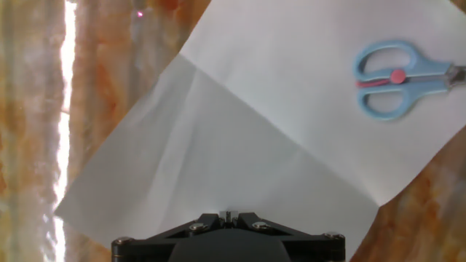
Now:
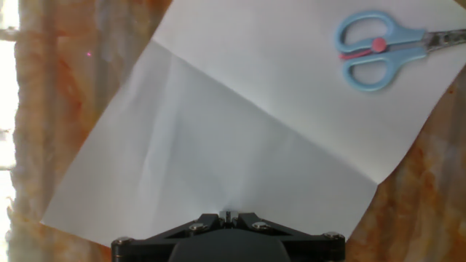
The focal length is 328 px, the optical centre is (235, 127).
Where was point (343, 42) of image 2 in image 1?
[361, 70]
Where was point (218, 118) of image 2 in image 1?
[233, 129]
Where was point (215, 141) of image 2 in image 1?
[230, 150]
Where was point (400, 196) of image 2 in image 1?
[402, 220]
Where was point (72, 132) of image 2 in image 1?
[108, 128]
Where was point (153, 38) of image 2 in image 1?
[181, 52]
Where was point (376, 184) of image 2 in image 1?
[377, 206]
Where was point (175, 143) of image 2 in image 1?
[194, 147]
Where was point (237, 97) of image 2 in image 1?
[252, 113]
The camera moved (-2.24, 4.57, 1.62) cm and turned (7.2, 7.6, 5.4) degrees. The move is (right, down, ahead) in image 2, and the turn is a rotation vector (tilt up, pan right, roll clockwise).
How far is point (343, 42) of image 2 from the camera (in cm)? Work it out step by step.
In image 1: (361, 70)
Lens distortion: small
With the camera's turn undone = (361, 70) rotated by (-7.2, -7.6, -5.4) degrees = (308, 104)
Disparity in y = 104 − 42 = 62 px
Pixels from centre = 104 − 127 = -23 px
Depth = (focal length × move down − pixels from centre × move ahead) / disparity = (328 × 4.57 − (-23) × 1.62) / 62 = (1498.96 − (-37.26)) / 62 = 1536.22 / 62 = 24.8 cm
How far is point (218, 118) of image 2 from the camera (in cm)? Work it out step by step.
In image 1: (233, 129)
Lens distortion: small
With the camera's turn undone = (233, 129) rotated by (-7.2, -7.6, -5.4) degrees = (191, 173)
Disparity in y = 173 − 118 = 55 px
Pixels from centre = 173 − 127 = 46 px
Depth = (focal length × move down − pixels from centre × move ahead) / disparity = (328 × 4.57 − 46 × 1.62) / 55 = (1498.96 − 74.52) / 55 = 1424.44 / 55 = 25.9 cm
